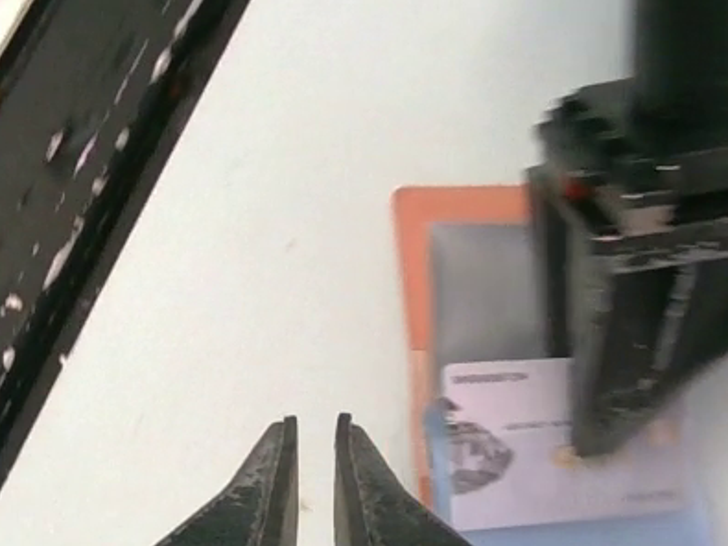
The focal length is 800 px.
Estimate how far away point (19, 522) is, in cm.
23.8
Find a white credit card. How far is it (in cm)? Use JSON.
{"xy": [524, 484], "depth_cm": 26.4}
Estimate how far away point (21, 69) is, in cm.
25.9
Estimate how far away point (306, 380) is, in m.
0.266
